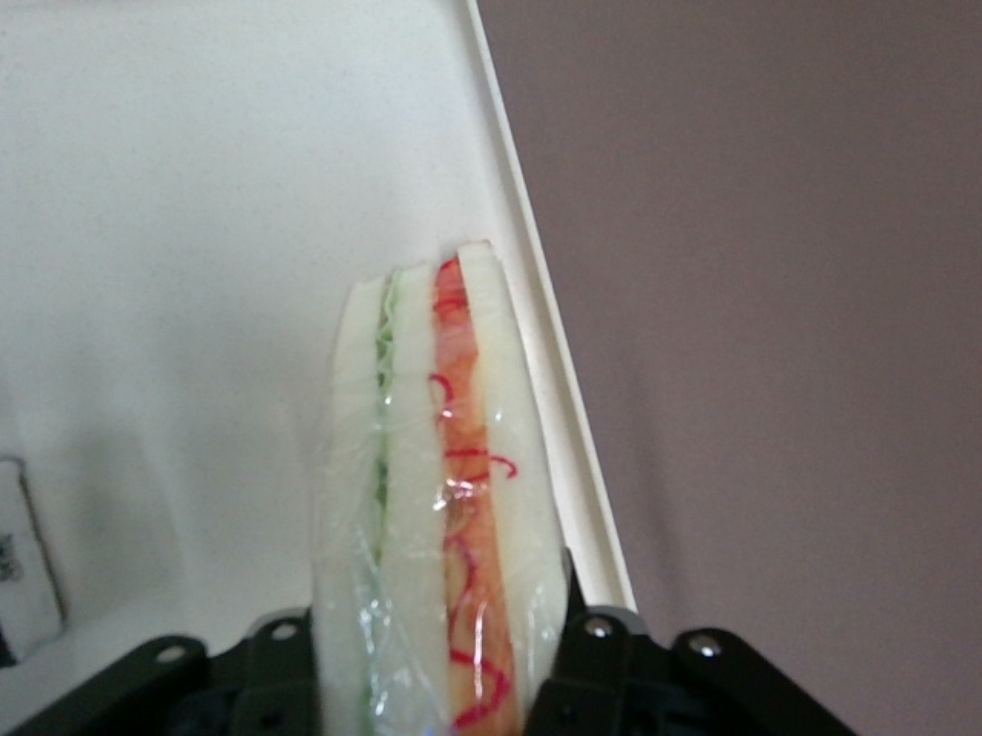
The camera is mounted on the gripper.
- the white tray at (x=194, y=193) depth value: 19 centimeters.
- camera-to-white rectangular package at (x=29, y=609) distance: 16 centimeters.
